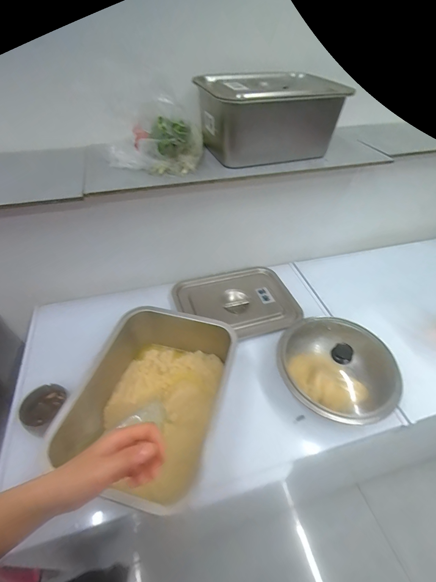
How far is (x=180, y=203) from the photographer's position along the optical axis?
2.579 feet

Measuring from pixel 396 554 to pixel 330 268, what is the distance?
111.5 centimetres

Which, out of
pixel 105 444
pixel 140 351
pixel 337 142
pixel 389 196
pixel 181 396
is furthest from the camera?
pixel 389 196

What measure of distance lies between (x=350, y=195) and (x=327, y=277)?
0.930 feet

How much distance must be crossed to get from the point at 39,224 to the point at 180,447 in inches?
24.33

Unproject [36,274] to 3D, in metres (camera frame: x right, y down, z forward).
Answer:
(-0.584, -0.054, 0.915)

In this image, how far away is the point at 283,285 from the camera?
902 millimetres

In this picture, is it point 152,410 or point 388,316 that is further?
point 388,316

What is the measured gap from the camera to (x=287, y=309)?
0.837 m

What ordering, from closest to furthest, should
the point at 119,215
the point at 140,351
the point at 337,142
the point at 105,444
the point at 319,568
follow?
the point at 105,444, the point at 140,351, the point at 119,215, the point at 337,142, the point at 319,568

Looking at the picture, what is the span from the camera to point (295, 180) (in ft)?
2.913

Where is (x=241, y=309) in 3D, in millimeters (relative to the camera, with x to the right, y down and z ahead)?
(68, 54, 835)

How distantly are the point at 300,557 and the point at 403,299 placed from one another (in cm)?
109.7

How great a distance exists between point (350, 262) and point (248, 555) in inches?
47.95

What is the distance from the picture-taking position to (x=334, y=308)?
2.995 feet

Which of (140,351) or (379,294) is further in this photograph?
(379,294)

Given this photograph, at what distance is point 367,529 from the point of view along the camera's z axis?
3.737 feet

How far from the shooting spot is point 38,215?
0.673m

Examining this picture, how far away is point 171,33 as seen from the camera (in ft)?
2.228

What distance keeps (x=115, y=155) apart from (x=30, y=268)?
0.465 m

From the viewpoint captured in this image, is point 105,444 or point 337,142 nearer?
point 105,444

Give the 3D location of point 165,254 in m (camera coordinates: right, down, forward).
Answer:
(-0.192, -0.134, 1.031)

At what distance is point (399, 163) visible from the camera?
0.921m
